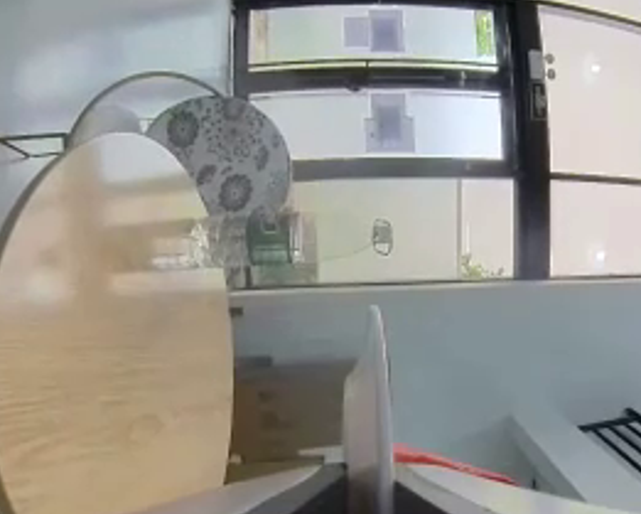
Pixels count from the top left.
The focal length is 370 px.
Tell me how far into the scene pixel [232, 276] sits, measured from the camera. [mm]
It's 3026 mm away.
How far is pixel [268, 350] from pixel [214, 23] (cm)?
Straight line: 248.8 cm.
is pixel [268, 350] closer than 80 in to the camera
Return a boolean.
false
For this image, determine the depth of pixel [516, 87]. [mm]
Close to 2750 mm.
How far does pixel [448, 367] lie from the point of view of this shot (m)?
Depth: 2.612 m.
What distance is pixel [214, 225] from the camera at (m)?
Roughly 0.578 m from the viewpoint.
